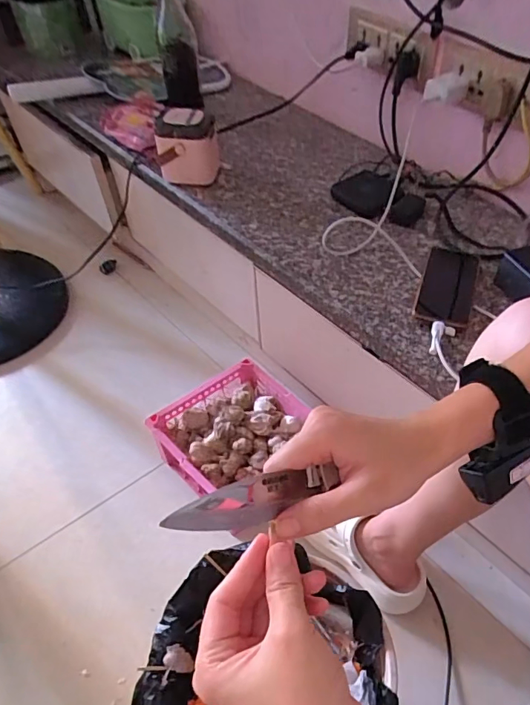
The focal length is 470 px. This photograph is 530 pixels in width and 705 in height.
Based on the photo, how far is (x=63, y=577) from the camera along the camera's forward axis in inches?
28.47

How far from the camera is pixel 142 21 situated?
1320 millimetres

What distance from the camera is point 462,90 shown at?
0.851m

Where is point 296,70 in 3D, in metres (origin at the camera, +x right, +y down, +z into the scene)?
(0.085, -0.598, 1.226)

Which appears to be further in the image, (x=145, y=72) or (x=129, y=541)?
(x=145, y=72)

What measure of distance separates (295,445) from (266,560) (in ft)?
0.221

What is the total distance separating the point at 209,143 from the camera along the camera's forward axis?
91.2 cm

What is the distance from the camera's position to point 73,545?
2.486 feet

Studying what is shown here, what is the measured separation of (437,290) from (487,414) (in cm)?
89.8

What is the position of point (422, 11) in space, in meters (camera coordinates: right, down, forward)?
(0.265, -0.528, 0.886)

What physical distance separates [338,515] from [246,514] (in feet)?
0.168

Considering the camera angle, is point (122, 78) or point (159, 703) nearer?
point (159, 703)

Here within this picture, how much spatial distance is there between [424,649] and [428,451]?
530 mm

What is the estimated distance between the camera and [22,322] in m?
1.128

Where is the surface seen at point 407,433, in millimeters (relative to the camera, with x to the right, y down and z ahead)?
(88, 52, 279)

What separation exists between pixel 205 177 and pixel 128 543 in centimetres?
63.8

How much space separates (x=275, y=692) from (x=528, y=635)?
634 millimetres

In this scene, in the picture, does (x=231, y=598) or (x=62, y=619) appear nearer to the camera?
(x=231, y=598)

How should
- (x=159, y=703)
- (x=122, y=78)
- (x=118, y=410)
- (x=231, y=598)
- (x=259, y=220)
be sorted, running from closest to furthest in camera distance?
(x=231, y=598)
(x=159, y=703)
(x=259, y=220)
(x=118, y=410)
(x=122, y=78)

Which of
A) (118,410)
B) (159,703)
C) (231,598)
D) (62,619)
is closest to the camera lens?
(231,598)

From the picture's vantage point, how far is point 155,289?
124.3 centimetres

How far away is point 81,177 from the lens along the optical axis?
1386 millimetres

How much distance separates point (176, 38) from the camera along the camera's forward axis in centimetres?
108.4
